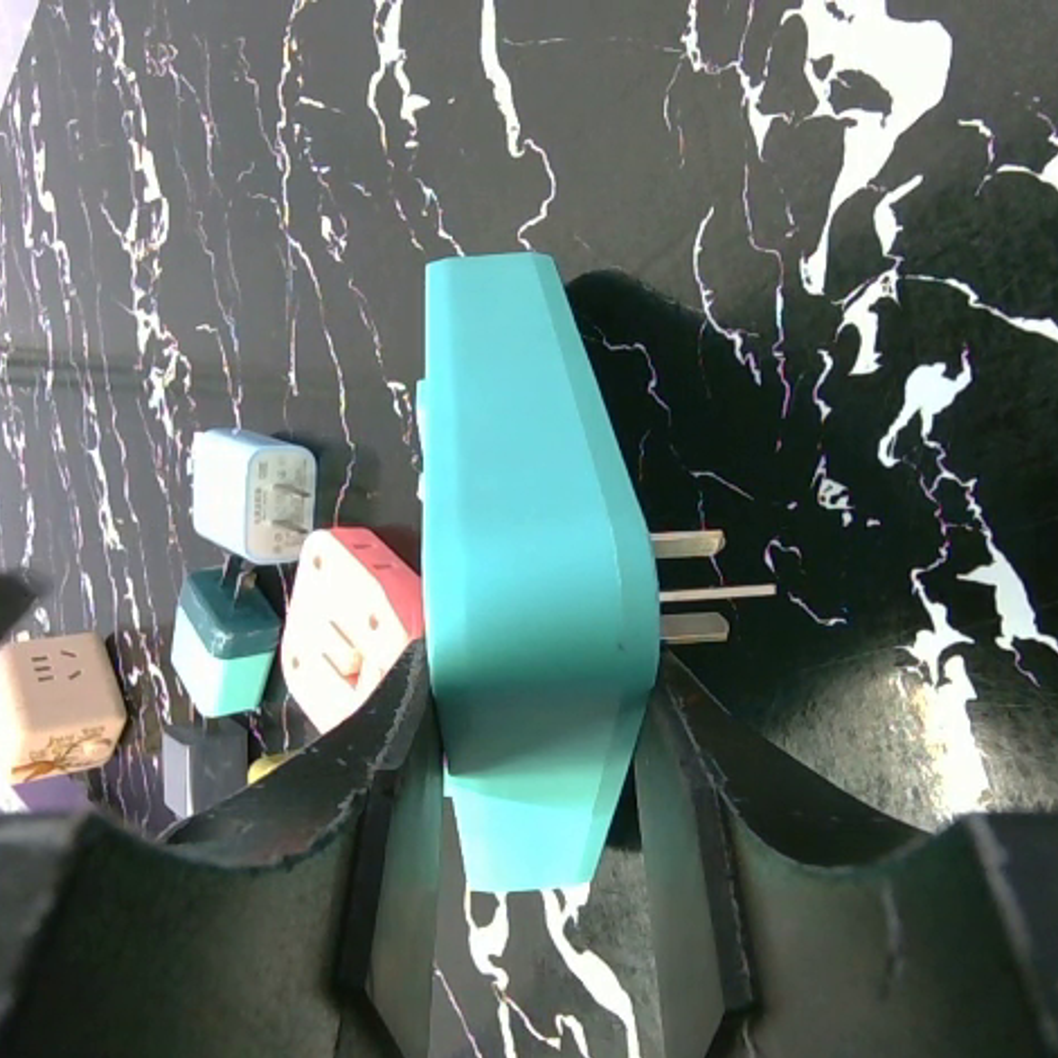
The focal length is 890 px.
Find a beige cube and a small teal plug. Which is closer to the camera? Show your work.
Beige cube: pixel (48, 698), depth ≈ 45.8 cm
Small teal plug: pixel (228, 629), depth ≈ 32.6 cm
Comparison: 32.6 < 45.8
Closer to the camera: small teal plug
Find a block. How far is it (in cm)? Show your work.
Pixel: (203, 755)
Edge pixels: (160, 768), (246, 768)
Apparent size = 246 − 160 = 86 px
Physical size ≈ 3.5 cm
Depth = focal length × physical size ÷ apparent size = 890 × 3.5 ÷ 86 = 36.2 cm
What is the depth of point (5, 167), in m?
0.58
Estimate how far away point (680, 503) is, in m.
0.20
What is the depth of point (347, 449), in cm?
30.1
